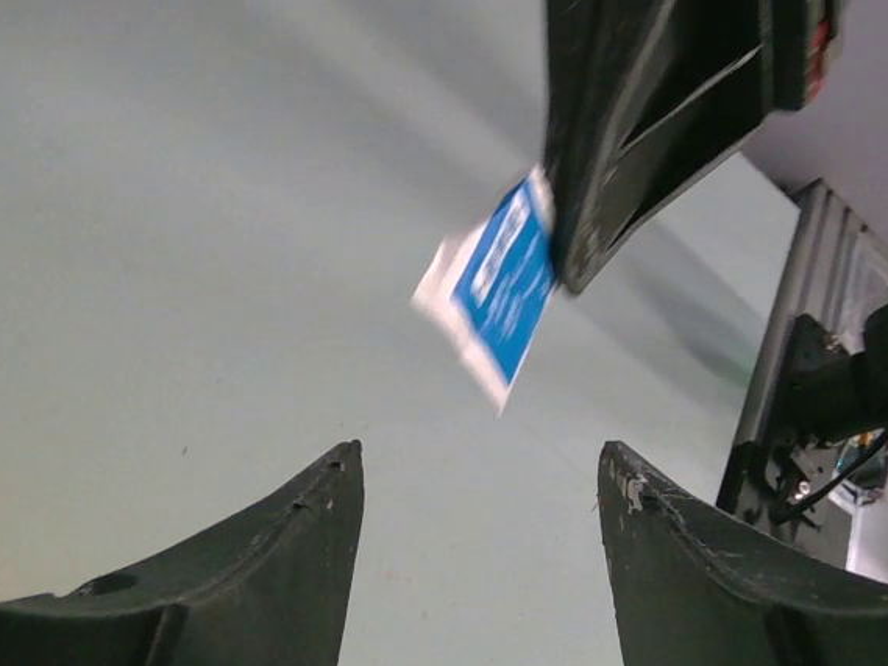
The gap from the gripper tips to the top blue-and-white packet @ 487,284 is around 38 millimeters.
